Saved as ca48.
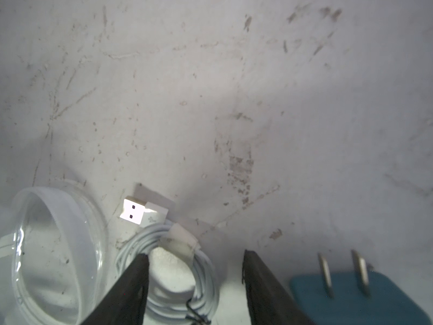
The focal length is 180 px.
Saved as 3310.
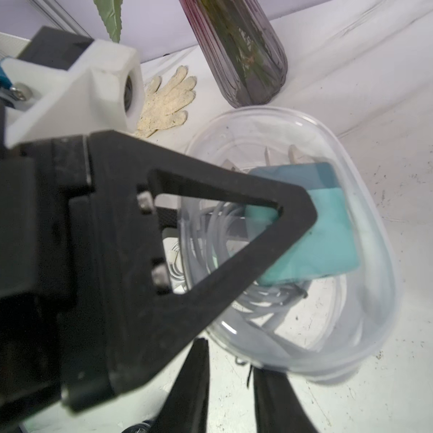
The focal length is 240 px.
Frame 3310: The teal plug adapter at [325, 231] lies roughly 0.058 m from the fingertips.
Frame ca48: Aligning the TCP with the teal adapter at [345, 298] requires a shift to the right.
